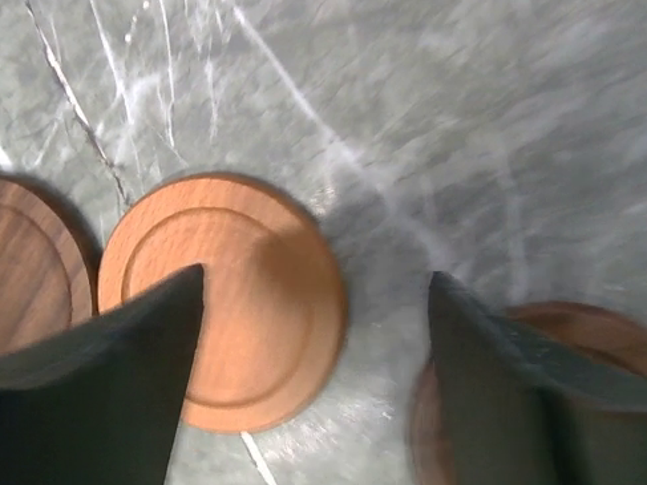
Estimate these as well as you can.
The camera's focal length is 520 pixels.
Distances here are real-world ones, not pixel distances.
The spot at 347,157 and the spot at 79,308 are 113 mm apart.
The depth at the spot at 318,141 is 168 mm.
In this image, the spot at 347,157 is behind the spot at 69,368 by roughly 87 mm.
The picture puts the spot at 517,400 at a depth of 74 mm.
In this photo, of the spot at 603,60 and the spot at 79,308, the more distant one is the spot at 79,308.
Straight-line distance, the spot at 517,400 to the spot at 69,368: 66 mm.
